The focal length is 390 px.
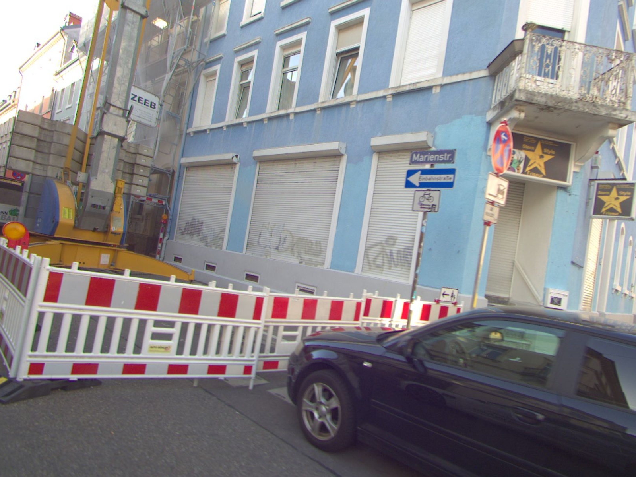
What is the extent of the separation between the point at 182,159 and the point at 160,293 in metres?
6.17

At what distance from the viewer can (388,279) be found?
25.8 ft

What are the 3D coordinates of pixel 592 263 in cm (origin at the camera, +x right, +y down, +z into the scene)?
(597, 52, 818)

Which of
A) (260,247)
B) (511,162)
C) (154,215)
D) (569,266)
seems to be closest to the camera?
(511,162)

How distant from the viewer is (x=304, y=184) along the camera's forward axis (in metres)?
10.0

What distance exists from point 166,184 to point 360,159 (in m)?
10.3

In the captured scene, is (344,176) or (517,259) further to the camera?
(344,176)

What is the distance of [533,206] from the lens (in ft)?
25.3

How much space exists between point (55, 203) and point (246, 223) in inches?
179

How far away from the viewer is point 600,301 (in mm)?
10473

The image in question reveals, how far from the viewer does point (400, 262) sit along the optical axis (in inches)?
306

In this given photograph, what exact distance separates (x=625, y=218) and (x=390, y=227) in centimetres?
432

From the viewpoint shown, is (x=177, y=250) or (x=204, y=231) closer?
(x=204, y=231)

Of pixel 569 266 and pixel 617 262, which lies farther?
pixel 617 262

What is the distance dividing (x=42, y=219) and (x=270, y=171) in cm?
552

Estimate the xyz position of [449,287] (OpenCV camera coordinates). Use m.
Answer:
(2.07, 0.74, 6.07)

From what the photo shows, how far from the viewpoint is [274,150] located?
35.1 feet

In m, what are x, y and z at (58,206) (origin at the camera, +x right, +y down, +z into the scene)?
(-5.98, -0.70, 9.44)

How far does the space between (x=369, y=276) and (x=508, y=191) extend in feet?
12.3

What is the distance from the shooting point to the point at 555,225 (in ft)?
22.7

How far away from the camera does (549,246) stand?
22.9ft

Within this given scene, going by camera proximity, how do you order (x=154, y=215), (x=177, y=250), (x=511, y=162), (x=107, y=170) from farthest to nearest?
(x=154, y=215) → (x=177, y=250) → (x=107, y=170) → (x=511, y=162)

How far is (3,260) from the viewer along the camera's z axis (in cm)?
447
